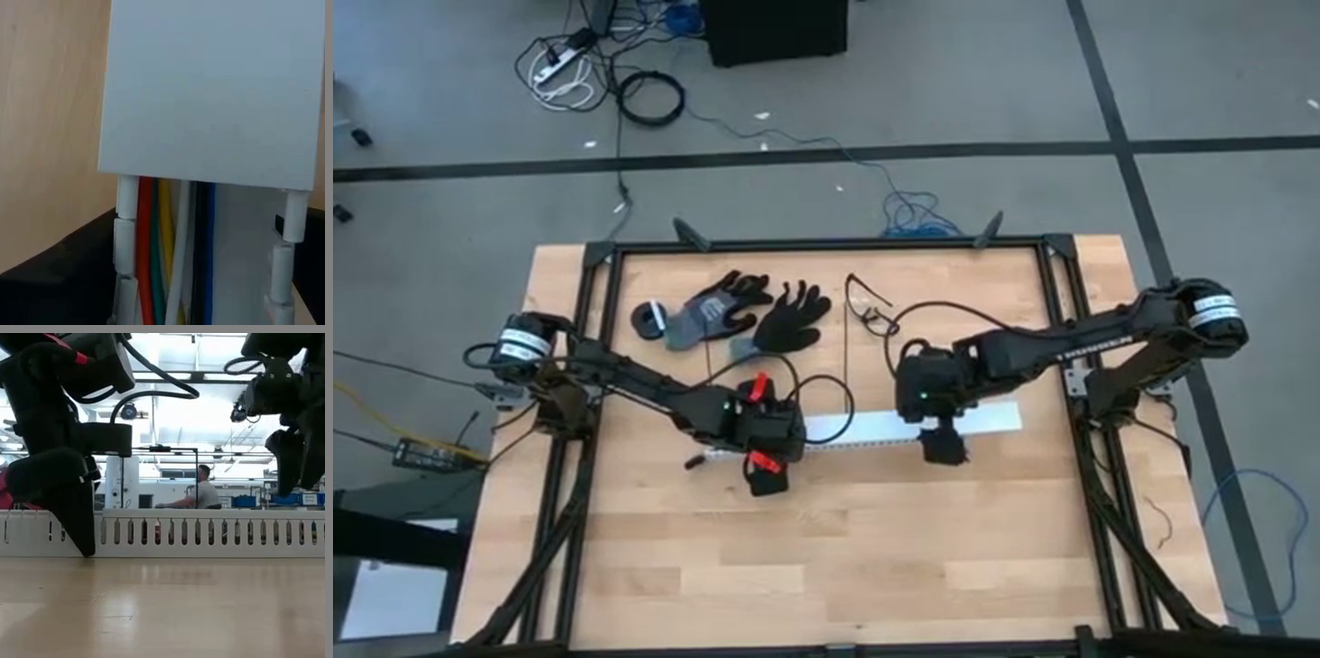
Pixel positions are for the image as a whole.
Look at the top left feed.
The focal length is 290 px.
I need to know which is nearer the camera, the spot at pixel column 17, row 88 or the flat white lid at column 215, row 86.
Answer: the flat white lid at column 215, row 86
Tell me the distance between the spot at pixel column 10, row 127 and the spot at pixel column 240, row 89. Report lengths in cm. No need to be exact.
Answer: 10 cm
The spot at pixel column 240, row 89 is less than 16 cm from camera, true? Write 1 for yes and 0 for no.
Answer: 1
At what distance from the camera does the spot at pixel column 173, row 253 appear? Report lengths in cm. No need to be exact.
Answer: 10 cm
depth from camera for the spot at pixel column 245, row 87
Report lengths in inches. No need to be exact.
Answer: 3 in
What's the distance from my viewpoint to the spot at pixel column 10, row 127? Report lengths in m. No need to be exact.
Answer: 0.13 m
